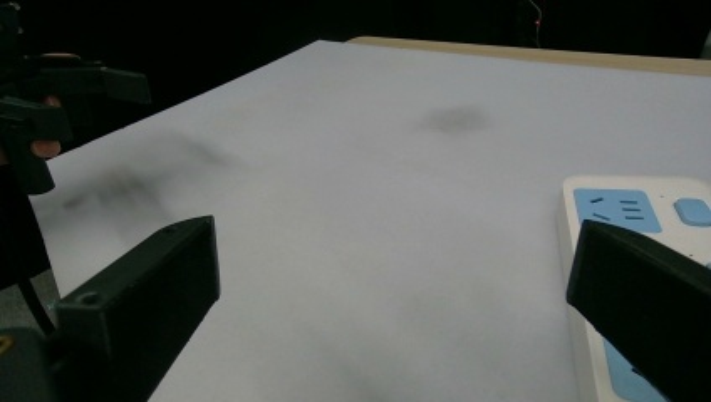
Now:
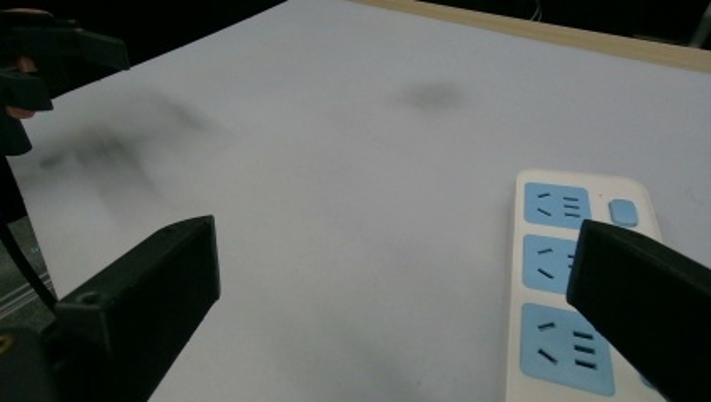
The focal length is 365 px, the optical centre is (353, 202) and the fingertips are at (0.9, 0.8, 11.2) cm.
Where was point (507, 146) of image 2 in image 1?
[542, 160]
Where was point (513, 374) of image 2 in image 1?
[605, 400]
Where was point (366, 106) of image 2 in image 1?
[387, 133]
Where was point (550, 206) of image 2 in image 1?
[607, 211]
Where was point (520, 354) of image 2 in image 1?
[610, 378]
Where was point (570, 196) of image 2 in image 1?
[628, 200]
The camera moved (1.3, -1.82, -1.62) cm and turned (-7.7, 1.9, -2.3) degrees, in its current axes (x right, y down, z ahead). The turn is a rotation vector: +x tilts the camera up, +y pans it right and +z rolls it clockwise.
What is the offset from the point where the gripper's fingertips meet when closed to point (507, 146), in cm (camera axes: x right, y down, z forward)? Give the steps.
Match in image 1: (542, 160)
Lens distortion: small
Without the rotation = (542, 160) rotated by (7.7, -1.9, 2.3) degrees = (534, 118)
Parallax in y = 118 - 146 = -28 px
Pixels from centre = 118 - 202 = -84 px
Depth = (focal length * move down - pixels from centre * move ahead) / parallax = (365 * (-1.82) - (-84) * (-1.62)) / (-28) = (-664.3 - 136.08) / (-28) = -800.38 / (-28) = 28.6 cm
Right of the camera = (x - centre x) * depth / focal length = (507 - 353) * 28.6 / 365 = 12.1 cm
Down from the camera = (y - centre y) * depth / focal length = (146 - 202) * 28.6 / 365 = -4.4 cm
Offset = (right, down, depth) - fingertips = (12.1, -4.4, 28.6) - (0.9, 0.8, 11.2) = (11.2, -5.2, 17.4) cm
Between the fingers? no
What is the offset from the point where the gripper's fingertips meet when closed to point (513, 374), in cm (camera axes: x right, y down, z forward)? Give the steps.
Match in image 1: (605, 400)
Lens distortion: small
Without the rotation = (605, 400) rotated by (7.7, -1.9, 2.3) degrees = (567, 346)
Parallax in x = 567 - 513 = 54 px
Pixels from centre = 567 - 353 = 214 px
Depth = (focal length * move right - pixels from centre * move ahead) / parallax = (365 * 1.3 - 214 * (-1.62)) / 54 = (474.5 - (-346.68)) / 54 = 821.18 / 54 = 15.2 cm
Right of the camera = (x - centre x) * depth / focal length = (513 - 353) * 15.2 / 365 = 6.7 cm
Down from the camera = (y - centre y) * depth / focal length = (374 - 202) * 15.2 / 365 = 7.2 cm
Offset = (right, down, depth) - fingertips = (6.7, 7.2, 15.2) - (0.9, 0.8, 11.2) = (5.8, 6.4, 4.0) cm
Between the fingers? no
